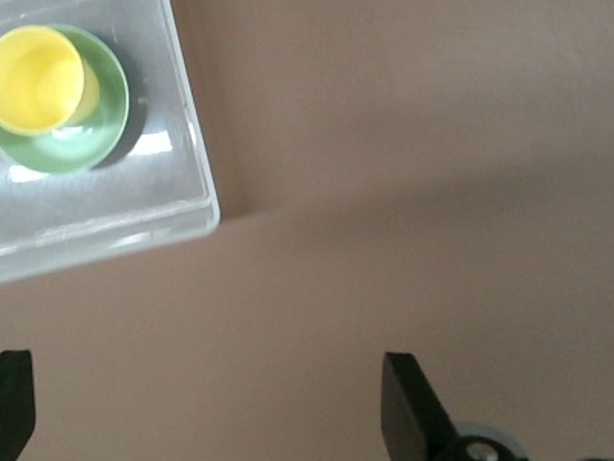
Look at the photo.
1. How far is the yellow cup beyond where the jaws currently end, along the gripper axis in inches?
11.4 inches
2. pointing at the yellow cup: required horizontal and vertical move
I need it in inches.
5.8 inches to the left and 3.8 inches up
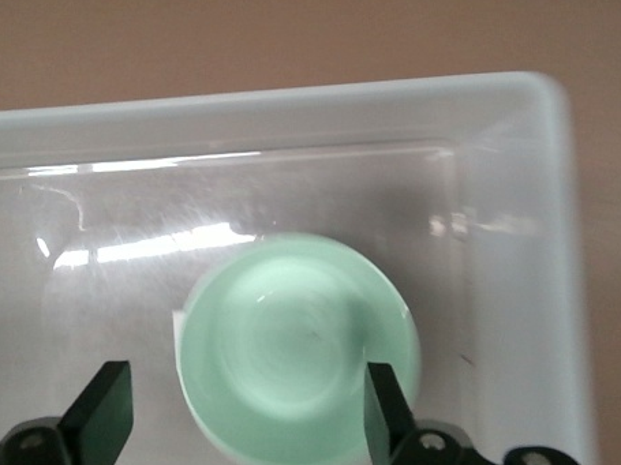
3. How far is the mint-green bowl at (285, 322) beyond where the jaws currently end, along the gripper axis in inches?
5.7 inches
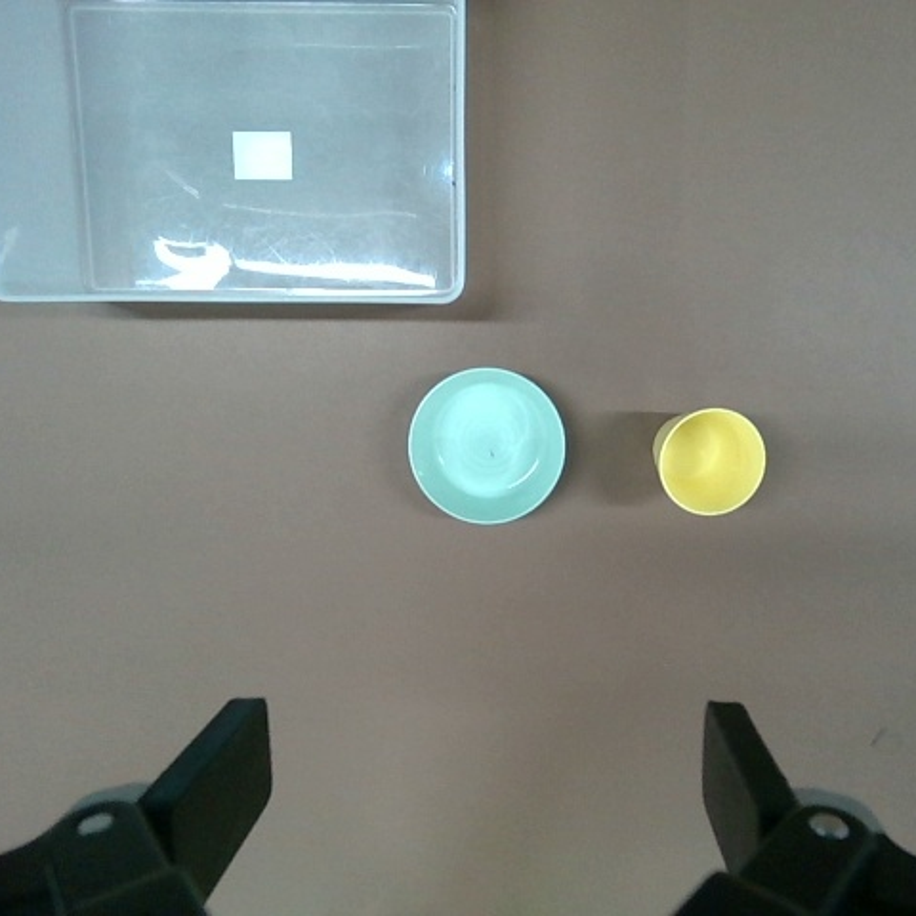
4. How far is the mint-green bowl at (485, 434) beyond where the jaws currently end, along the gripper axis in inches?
17.4 inches
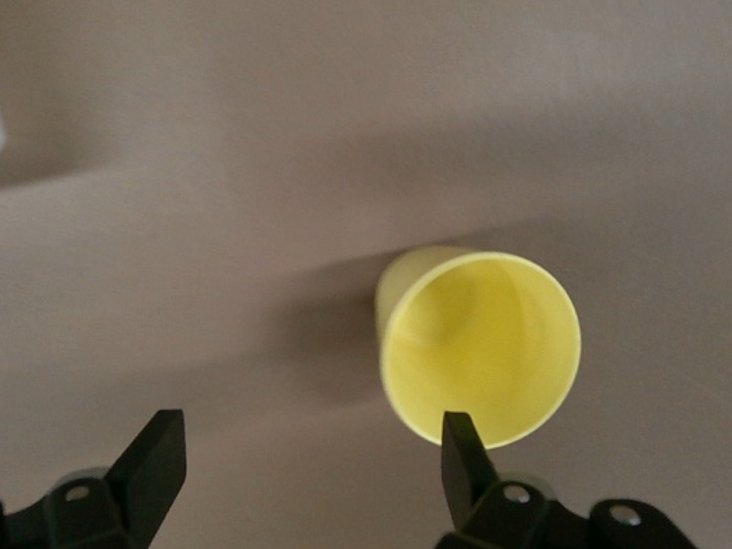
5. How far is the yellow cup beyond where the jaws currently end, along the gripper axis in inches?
4.2 inches
